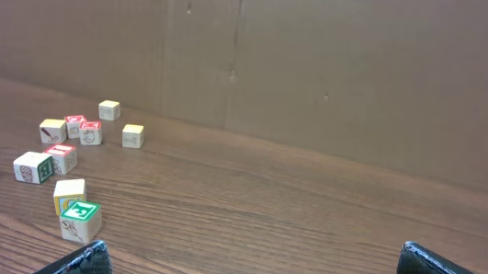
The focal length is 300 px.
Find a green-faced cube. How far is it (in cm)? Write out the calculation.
Pixel: (80, 218)
Edge pixels: (80, 201), (80, 242)
Span in the image = 242 - 201 = 41 px
Actual span ~ 4.3 cm
Depth = focal length * actual span / span in the image = 300 * 4.3 / 41 = 31.5 cm
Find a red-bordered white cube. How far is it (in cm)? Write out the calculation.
Pixel: (63, 153)
Edge pixels: (57, 144), (70, 170)
Span in the image = sqrt((70 - 57)**2 + (170 - 144)**2) = 29 px
Actual span ~ 4.2 cm
Depth = focal length * actual span / span in the image = 300 * 4.2 / 29 = 43.4 cm
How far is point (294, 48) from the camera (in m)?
0.555
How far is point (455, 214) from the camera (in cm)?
49.0
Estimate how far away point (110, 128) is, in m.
0.567
